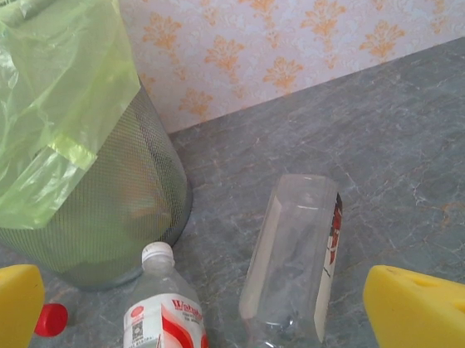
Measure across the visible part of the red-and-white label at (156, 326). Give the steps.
True span ≈ 6.5 cm
Edge pixels: (124, 328), (203, 325)
Apparent span = √((203 − 124)² + (328 − 325)²) = 79 px
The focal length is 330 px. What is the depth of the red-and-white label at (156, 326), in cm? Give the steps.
Distance = focal length × true span ÷ apparent span = 330 × 6.5 ÷ 79 = 27.2 cm
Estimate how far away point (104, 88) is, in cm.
24.0
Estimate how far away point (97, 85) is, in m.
0.234
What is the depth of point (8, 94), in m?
0.196
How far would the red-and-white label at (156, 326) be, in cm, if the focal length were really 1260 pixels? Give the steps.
Distance = focal length × true span ÷ apparent span = 1260 × 6.5 ÷ 79 = 103.7 cm
